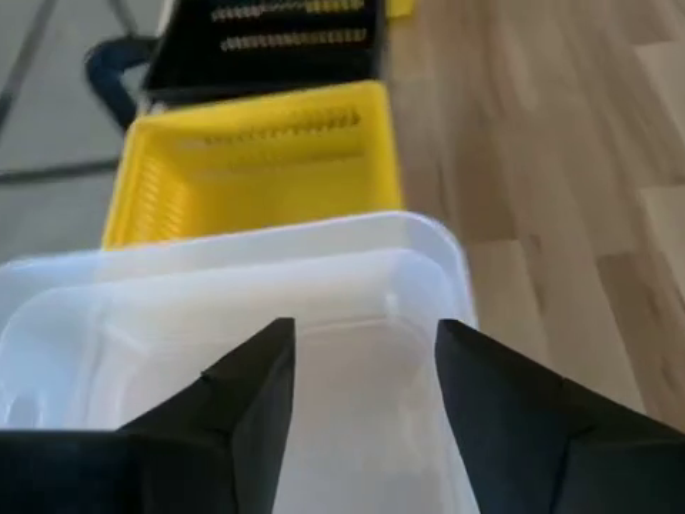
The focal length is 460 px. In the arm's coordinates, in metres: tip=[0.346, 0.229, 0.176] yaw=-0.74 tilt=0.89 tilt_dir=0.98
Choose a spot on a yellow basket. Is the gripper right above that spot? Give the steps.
Yellow basket: at (277, 159)
Going straight down, the gripper lands at: (409, 442)
Offset right in the image ≈ -0.072 m
Offset up in the image ≈ 0.182 m
Image right, in the arm's axes = (cos(yaw), sin(yaw)) = (cos(-0.74), sin(-0.74)) = (0.738, -0.674)
Image up, in the arm's axes = (-sin(yaw), cos(yaw)) = (0.674, 0.738)
Move = offset right × image right + offset up × image up = -0.072 × (0.738, -0.674) + 0.182 × (0.674, 0.738) = (0.070, 0.183) m
Goal = tip + move = (0.346, 0.229) + (0.070, 0.183) = (0.416, 0.412) m
Distance to move = √(0.070² + 0.183²) = 0.196 m
Lined up (within 0.02 m)? 0.196 ≥ 0.02, so no
